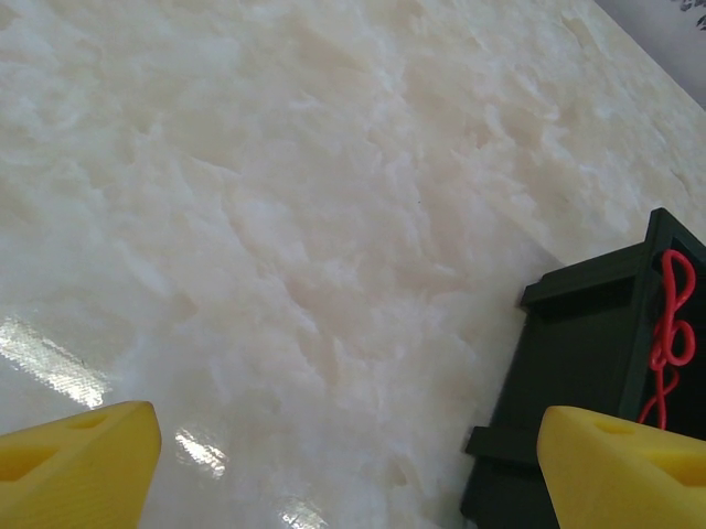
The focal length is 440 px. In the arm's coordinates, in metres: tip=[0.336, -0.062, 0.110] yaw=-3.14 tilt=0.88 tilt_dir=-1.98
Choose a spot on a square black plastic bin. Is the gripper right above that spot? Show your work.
Square black plastic bin: pixel (594, 311)
Going straight down, the gripper lands at: (244, 419)
Gap right in the image ≈ 0.151 m
Gap up in the image ≈ 0.051 m
Image right, in the arm's axes = (cos(yaw), sin(yaw)) = (cos(-3.14), sin(-3.14)) = (-1.000, -0.002)
Image up, in the arm's axes = (-sin(yaw), cos(yaw)) = (0.002, -1.000)
Move = gap right × image right + gap up × image up = 0.151 × (-1.000, -0.002) + 0.051 × (0.002, -1.000) = (-0.151, -0.051) m
New position = tip + move = (0.336, -0.062) + (-0.151, -0.051) = (0.185, -0.113) m
Length of the move = √((-0.151)² + (-0.051)²) = 0.159 m
Lined up (within 0.02 m)? 0.159 ≥ 0.02, so no
